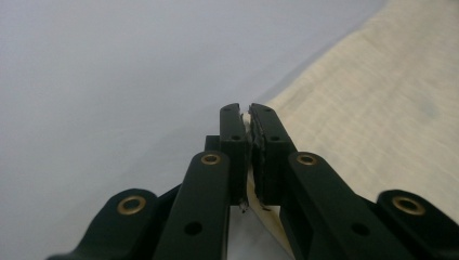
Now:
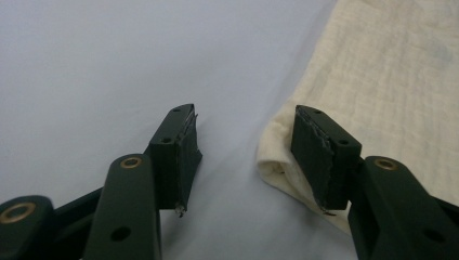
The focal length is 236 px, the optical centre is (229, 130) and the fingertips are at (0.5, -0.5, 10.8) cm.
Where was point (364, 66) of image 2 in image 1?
[346, 96]
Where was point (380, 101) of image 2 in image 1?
[349, 130]
